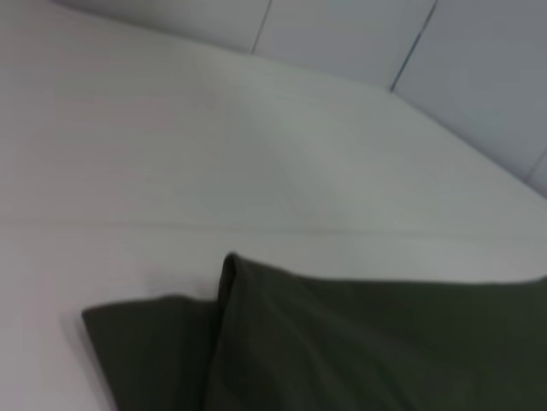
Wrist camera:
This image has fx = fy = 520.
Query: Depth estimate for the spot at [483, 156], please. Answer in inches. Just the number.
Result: 41.3
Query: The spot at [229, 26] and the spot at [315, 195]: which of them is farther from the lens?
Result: spot at [229, 26]
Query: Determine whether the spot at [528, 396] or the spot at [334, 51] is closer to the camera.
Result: spot at [528, 396]
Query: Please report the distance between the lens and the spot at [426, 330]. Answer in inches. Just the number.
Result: 16.5
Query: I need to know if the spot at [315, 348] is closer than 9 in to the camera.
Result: no
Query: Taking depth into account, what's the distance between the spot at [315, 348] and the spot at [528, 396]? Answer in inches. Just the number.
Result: 7.0
